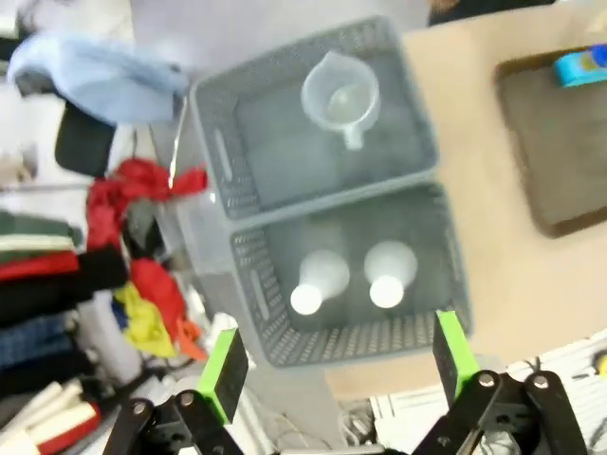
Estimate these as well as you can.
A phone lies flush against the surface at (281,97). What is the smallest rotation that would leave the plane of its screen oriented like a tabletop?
About 2 degrees

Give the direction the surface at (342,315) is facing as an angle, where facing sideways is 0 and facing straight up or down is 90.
About 89 degrees

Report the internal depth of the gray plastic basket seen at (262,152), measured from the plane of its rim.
About 12.0 cm

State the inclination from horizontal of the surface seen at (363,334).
About 88 degrees

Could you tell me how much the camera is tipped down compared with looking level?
About 72 degrees

